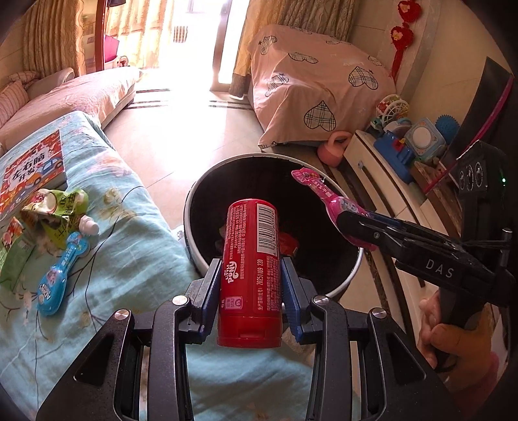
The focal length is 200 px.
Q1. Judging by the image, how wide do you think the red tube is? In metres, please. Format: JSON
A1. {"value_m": 0.031}

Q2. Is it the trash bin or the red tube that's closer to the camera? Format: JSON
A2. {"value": "red tube"}

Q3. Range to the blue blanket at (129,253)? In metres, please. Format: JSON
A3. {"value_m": 0.168}

